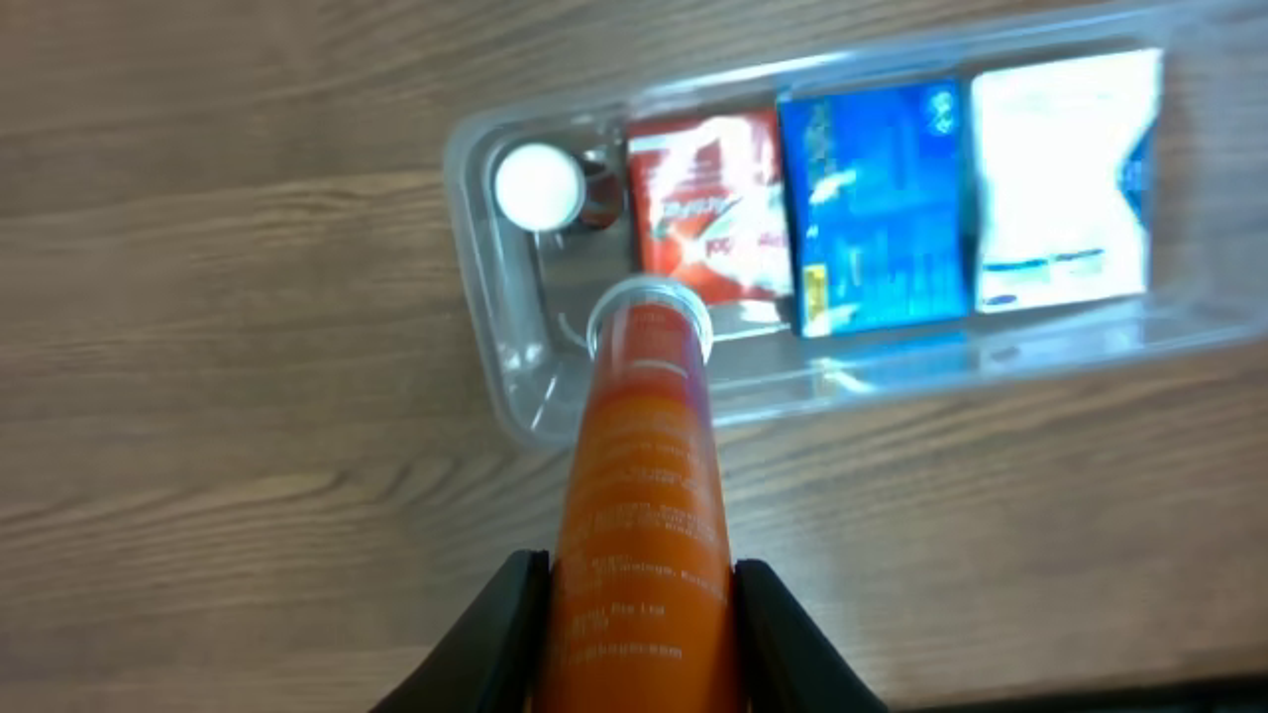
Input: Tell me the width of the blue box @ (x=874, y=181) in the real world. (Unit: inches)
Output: 3.1 in
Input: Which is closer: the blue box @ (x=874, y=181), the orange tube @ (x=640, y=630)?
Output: the orange tube
